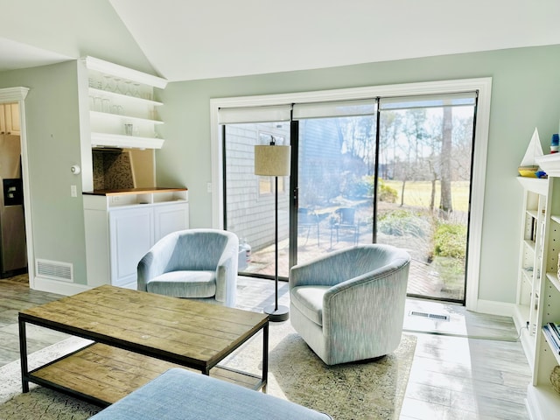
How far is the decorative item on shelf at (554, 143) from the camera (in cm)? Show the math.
Opposite edges: (554, 133), (554, 153)
True size ≈ 14.8 cm
Size in the image = 153 - 133 = 20 px
Focal length ≈ 390 px
Depth = focal length * true size / size in the image = 390 * 14.8 / 20 = 288.6 cm
